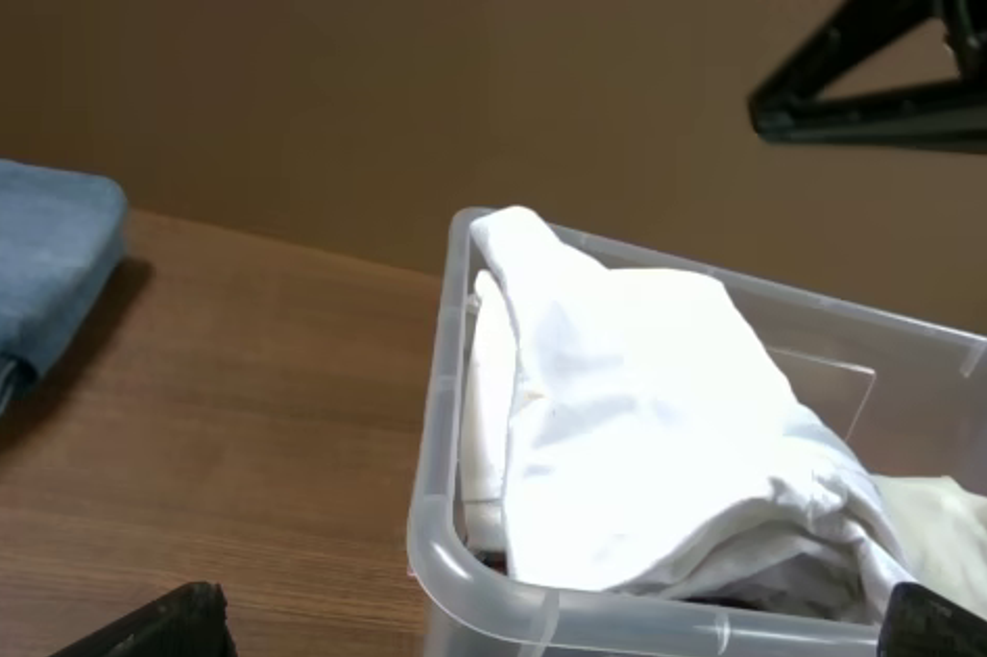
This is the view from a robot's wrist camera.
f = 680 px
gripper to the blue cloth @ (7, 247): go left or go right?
I'd say left.

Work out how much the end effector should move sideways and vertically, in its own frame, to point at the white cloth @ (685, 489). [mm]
Move the gripper 40 millimeters to the right and 54 millimeters down.

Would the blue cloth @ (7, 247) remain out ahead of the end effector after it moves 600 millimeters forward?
no

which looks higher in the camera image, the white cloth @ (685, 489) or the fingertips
In the camera image, the white cloth @ (685, 489) appears higher than the fingertips.

